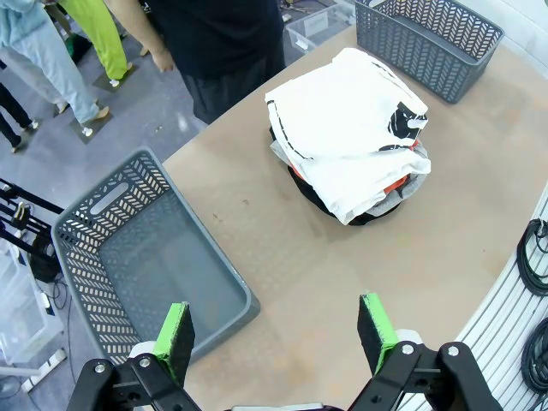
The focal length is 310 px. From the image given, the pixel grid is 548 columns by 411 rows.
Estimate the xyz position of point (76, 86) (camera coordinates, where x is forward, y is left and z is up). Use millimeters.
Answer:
(1559, 1226, 744)

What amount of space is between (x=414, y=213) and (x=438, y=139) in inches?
6.66

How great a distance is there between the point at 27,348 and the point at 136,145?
140.5 cm

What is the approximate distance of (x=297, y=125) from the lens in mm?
401

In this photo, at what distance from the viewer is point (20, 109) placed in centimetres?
189.7

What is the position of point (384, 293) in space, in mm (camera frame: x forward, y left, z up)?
(437, -168, -132)

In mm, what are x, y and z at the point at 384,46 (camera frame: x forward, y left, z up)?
(581, -243, 346)

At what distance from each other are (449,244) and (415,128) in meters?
0.21

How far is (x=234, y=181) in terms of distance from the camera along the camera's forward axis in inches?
21.60

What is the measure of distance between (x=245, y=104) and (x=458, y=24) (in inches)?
21.93

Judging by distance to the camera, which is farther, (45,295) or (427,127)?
(45,295)

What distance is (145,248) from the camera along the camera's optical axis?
1.712 feet

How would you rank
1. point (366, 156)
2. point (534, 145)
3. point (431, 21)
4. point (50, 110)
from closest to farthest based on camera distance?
point (366, 156), point (534, 145), point (431, 21), point (50, 110)

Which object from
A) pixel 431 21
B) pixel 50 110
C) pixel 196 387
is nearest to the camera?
pixel 196 387

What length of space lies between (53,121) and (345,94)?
2.61m

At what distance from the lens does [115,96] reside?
200.6 cm

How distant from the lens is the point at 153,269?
50.5 cm

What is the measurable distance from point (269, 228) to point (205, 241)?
0.362 ft

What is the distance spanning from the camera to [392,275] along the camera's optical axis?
44.5 centimetres

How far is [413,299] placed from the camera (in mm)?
426

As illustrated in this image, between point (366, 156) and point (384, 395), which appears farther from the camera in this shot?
point (366, 156)

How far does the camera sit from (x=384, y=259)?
458mm

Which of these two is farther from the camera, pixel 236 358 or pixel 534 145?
pixel 534 145
